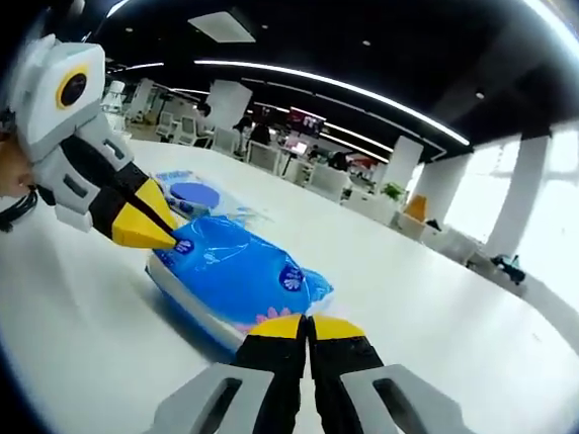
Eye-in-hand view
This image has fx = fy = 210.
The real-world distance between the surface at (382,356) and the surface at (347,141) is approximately 537.2 cm.
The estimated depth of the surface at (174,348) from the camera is 10.9 cm.
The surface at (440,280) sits 45.3 cm from the camera.
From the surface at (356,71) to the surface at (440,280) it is 403.9 cm.
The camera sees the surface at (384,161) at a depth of 499.5 cm.
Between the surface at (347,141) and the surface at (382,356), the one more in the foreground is the surface at (382,356).
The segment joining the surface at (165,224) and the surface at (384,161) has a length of 564.8 cm.
